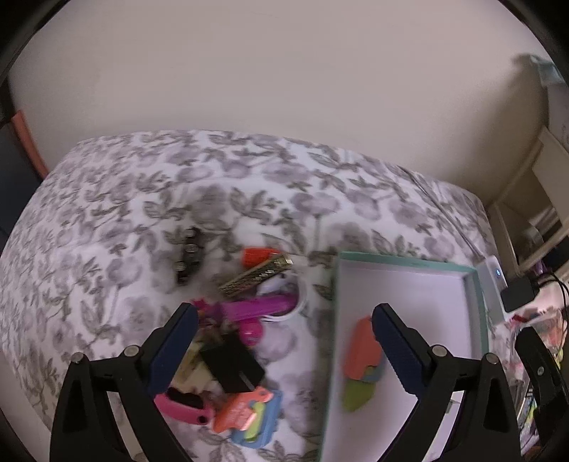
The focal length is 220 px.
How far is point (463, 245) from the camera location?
28.4cm

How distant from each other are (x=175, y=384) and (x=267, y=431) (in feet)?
0.318

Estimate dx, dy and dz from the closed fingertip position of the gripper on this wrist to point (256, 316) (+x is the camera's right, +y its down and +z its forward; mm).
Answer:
(-25, 31, 62)

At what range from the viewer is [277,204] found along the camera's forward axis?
303mm

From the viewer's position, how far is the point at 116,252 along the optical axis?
252 mm

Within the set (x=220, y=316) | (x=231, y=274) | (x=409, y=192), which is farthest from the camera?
(x=409, y=192)

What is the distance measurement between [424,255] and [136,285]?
398 millimetres

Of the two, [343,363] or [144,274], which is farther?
[144,274]

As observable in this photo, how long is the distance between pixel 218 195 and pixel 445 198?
42.1cm

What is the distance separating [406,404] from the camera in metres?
0.166

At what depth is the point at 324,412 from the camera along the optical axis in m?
0.159

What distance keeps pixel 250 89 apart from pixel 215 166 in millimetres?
173

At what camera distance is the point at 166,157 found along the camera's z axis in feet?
1.192

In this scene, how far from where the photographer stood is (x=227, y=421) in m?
0.147

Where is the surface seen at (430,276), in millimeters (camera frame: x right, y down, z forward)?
(203, 44, 250)

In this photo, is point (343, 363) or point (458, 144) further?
point (458, 144)

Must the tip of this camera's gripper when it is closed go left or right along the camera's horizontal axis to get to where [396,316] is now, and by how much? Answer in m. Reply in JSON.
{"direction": "right", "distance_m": 0.055}

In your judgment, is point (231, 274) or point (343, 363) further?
point (231, 274)

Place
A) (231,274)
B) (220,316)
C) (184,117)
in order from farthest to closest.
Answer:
(184,117) > (231,274) > (220,316)

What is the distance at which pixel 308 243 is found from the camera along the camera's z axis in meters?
0.272

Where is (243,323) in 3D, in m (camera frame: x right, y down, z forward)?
(-0.036, 0.069, 0.182)

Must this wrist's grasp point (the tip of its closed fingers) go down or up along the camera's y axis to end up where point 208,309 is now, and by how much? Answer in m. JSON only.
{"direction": "down", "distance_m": 0.027}

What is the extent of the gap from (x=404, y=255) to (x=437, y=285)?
6.6 centimetres

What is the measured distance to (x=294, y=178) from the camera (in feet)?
1.089

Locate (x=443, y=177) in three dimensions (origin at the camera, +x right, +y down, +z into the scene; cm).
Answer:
(36.2, -15.1, 37.9)

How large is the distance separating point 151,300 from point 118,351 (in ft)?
0.276

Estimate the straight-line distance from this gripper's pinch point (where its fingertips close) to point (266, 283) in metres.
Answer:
0.084
